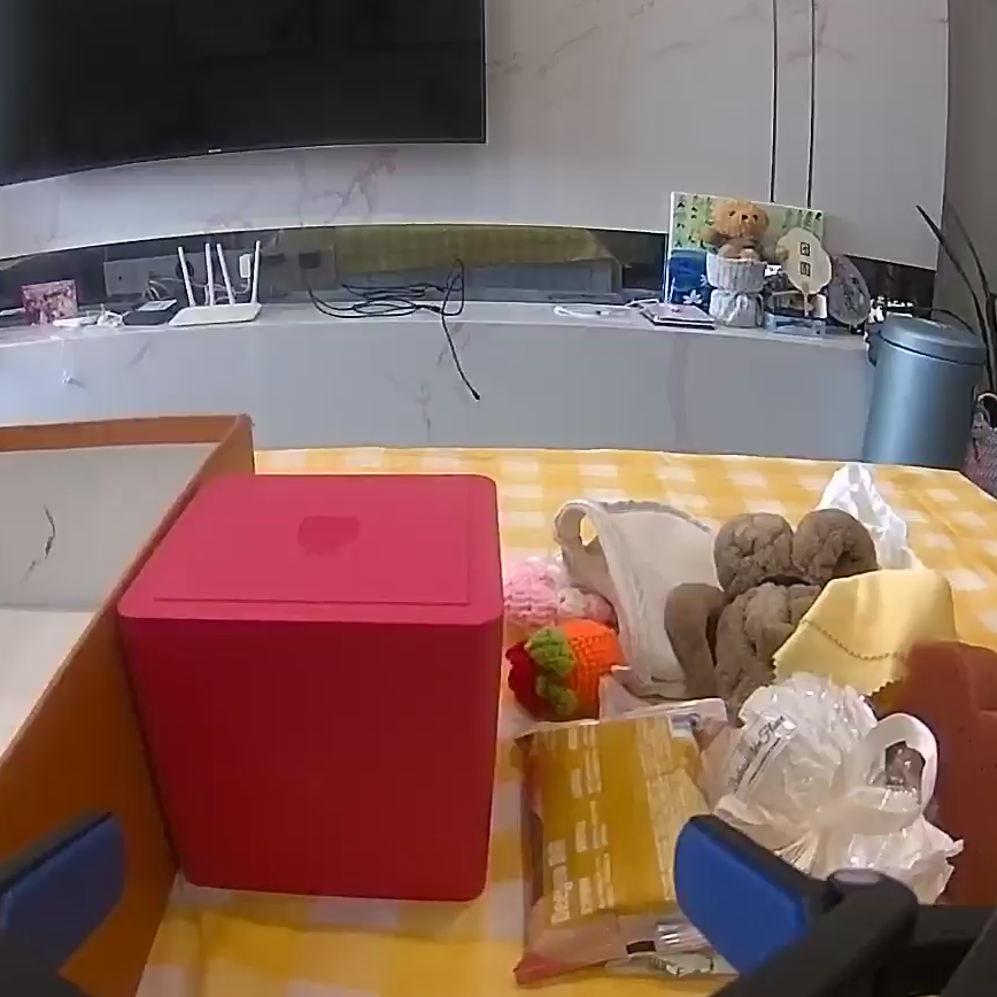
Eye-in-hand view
Estimate the red box @ <319, 682>'s real width, not how big it looks in the image. Give it in inches. Answer: 4 inches.
What's the straight distance from the red box @ <319, 682> over to the brown plush @ <754, 602>? Give it in inches. Answer: 8 inches.
Work out how far the red box @ <319, 682> is from the camera's viewpoint. Give it in inches. Answer: 10 inches.
